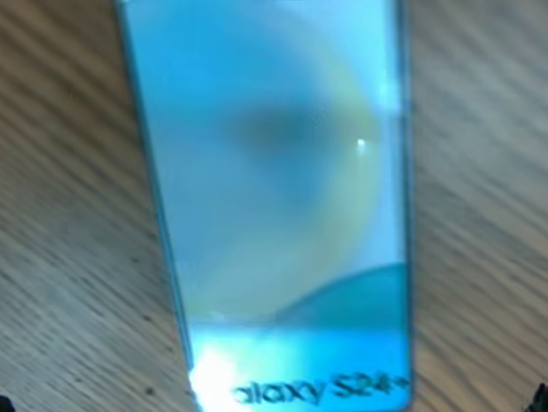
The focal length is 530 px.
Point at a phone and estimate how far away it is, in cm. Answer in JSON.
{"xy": [263, 26], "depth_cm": 14.0}
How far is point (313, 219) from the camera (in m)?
0.158
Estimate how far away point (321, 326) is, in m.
0.170
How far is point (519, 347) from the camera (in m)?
0.181
